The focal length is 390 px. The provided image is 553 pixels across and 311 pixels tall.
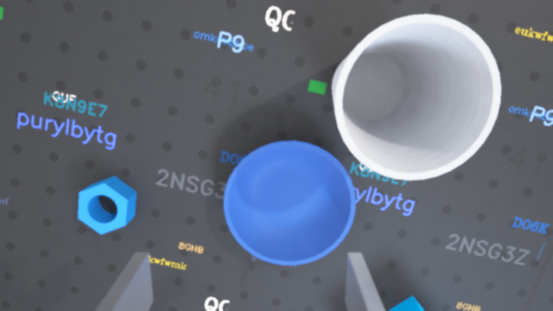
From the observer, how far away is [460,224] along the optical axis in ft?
0.91

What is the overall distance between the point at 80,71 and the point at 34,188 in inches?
3.62

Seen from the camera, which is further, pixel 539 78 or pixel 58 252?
pixel 58 252

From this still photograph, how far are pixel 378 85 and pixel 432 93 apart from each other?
0.144 feet

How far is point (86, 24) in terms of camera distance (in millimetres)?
250

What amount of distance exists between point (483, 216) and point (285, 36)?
0.19m

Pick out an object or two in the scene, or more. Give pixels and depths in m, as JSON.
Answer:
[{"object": "cup", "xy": [416, 97], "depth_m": 0.233}, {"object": "nut", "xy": [96, 211], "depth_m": 0.271}, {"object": "bowl", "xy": [289, 203], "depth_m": 0.272}]

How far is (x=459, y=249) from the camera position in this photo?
28.3 centimetres

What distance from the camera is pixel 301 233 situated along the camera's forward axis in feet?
0.90

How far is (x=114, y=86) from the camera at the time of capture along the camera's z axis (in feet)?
0.85

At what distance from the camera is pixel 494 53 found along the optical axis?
25.0 cm

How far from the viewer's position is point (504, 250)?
0.28 metres

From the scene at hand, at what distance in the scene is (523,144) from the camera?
0.866ft

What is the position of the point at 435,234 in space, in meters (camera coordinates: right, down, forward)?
(0.114, 0.057, 0.280)

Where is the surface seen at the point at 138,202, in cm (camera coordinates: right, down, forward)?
(-9.8, 3.3, 27.8)

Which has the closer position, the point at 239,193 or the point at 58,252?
the point at 239,193

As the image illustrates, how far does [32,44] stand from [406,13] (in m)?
0.24

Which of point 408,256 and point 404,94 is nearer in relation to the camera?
point 404,94
